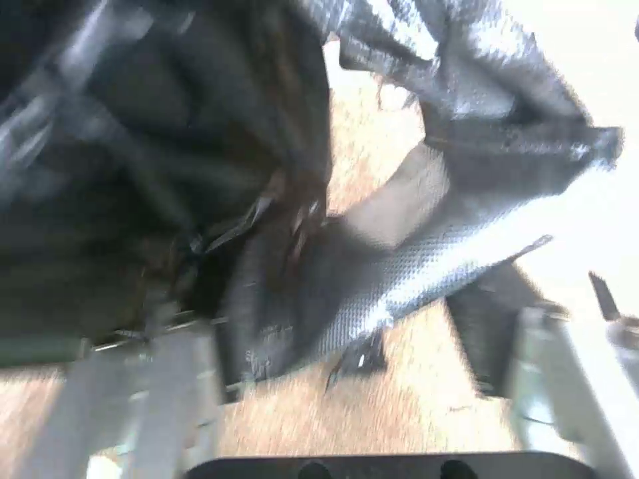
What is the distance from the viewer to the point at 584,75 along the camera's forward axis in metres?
0.338

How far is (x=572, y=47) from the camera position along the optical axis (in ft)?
1.151

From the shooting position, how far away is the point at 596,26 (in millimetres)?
356
